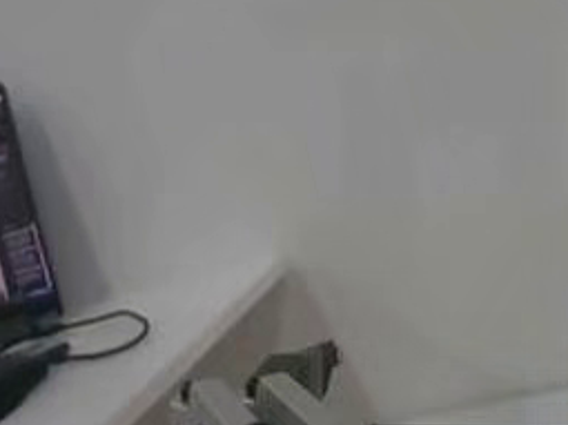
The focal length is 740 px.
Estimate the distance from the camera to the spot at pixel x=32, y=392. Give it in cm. About 61.7 cm.
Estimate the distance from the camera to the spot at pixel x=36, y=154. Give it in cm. About 88.2 cm.
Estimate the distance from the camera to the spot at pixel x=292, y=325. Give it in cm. About 82.3 cm.
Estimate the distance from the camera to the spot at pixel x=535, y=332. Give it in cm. About 72.5 cm.
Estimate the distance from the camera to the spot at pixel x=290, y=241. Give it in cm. About 80.0 cm.
